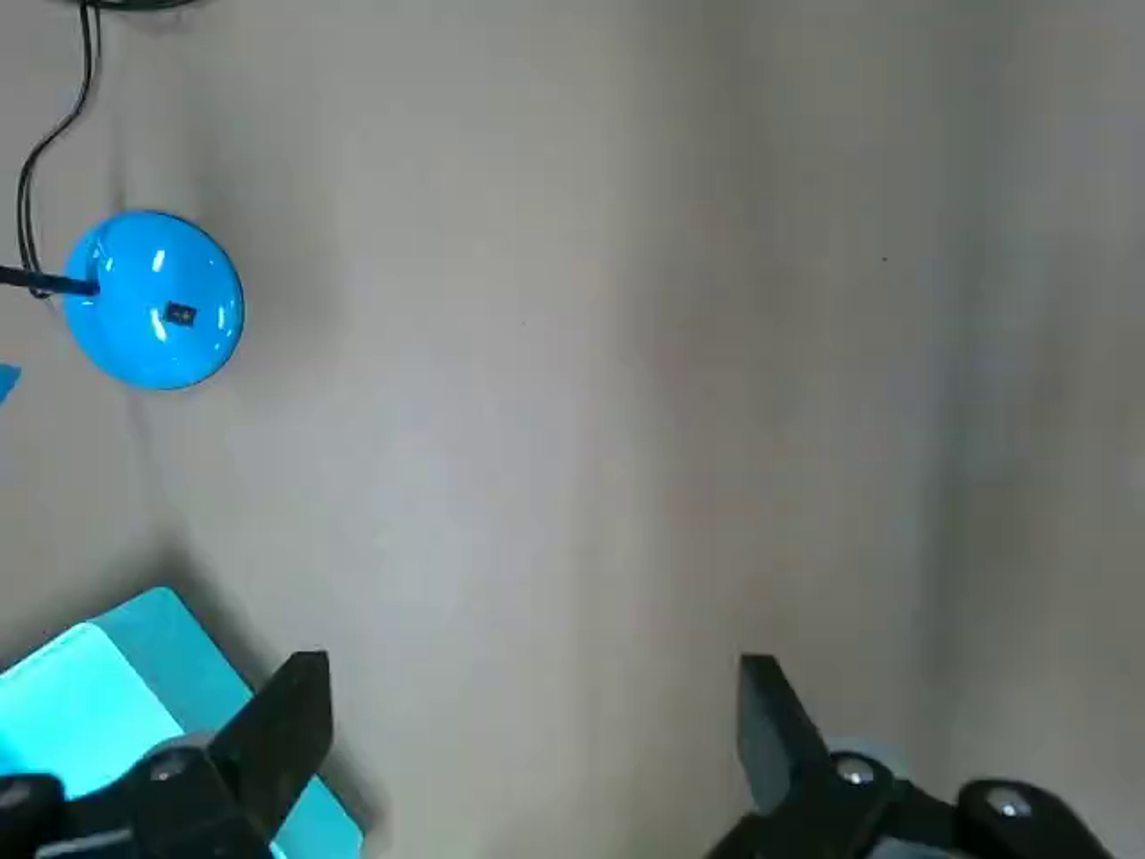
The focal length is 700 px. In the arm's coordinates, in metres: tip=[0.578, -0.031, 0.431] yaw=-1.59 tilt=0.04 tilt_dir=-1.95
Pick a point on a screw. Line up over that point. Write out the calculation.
Screw: at (1004, 800)
Where the gripper would land: (556, 427)
Offset right in the image ≈ 0.063 m
Offset up in the image ≈ 0.013 m (as if seen from straight overhead; perspective puts the point's pixel below the landing spot)
Image right, in the arm's axes = (cos(yaw), sin(yaw)) = (cos(-1.59), sin(-1.59)) = (-0.019, -1.000)
Image up, in the arm's axes = (-sin(yaw), cos(yaw)) = (1.000, -0.019)
Move = offset right * image right + offset up * image up = 0.063 * (-0.019, -1.000) + 0.013 * (1.000, -0.019) = (0.012, -0.063) m
Target = tip + move = (0.578, -0.031) + (0.012, -0.063) = (0.590, -0.094) m
Distance to move = sqrt(0.012^2 + (-0.063)^2) = 0.064 m
Already lined up (within 0.02 m)? 0.064 >= 0.02, so no
